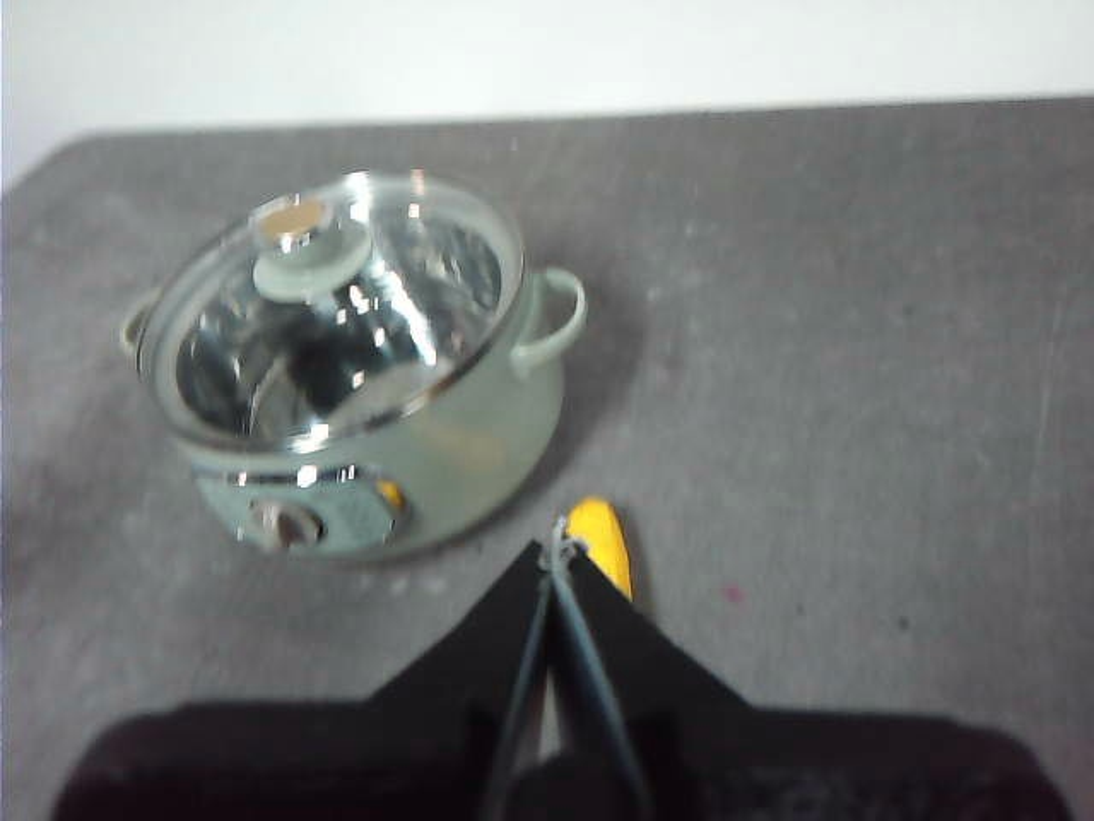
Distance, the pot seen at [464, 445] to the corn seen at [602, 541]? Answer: Measured in 3D, the distance from the pot seen at [464, 445] to the corn seen at [602, 541] is 9.5 centimeters.
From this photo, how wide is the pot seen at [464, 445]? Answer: In reality, the pot seen at [464, 445] is 22.7 centimeters wide.
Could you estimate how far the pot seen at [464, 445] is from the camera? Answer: The pot seen at [464, 445] lies at roughly 42.4 centimeters from the camera.
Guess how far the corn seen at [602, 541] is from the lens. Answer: The distance between the lens and the corn seen at [602, 541] is 43.5 centimeters.
